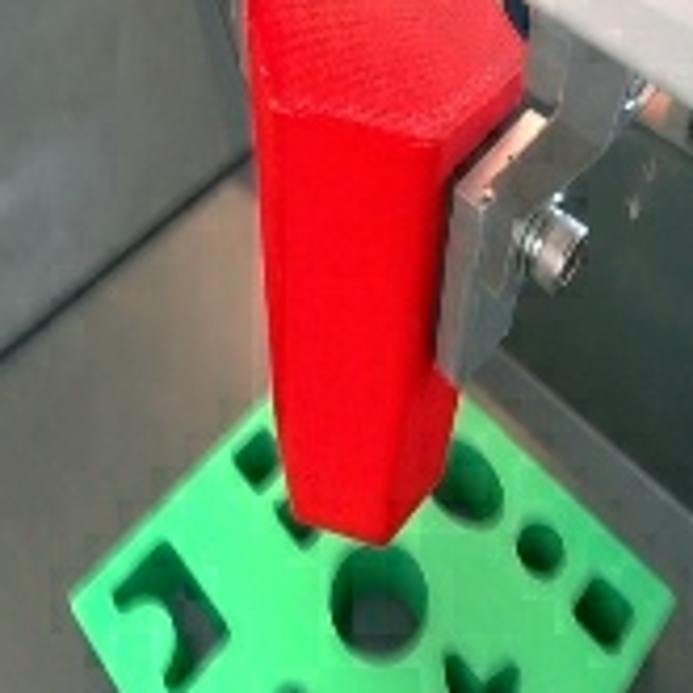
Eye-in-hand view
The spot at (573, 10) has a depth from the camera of 8 centimeters.
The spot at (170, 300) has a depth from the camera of 52 centimeters.
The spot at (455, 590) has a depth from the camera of 34 centimeters.
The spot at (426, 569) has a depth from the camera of 35 centimeters.
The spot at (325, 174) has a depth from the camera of 11 centimeters.
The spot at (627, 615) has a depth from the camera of 34 centimeters.
